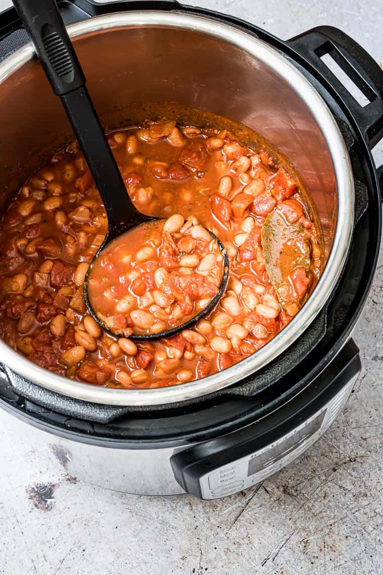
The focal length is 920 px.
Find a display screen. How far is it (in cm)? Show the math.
Pixel: (284, 445)
Opposite edges: (247, 471), (325, 411)
Apparent span = √((325 - 247)² + (471 - 411)²) = 98 px
Physical span ≈ 6.5 cm
Distance from the camera = focal length × physical span / apparent span = 920 × 6.5 / 98 = 61.0 cm
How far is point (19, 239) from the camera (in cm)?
70.1
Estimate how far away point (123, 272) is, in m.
0.682
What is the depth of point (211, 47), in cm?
65.9
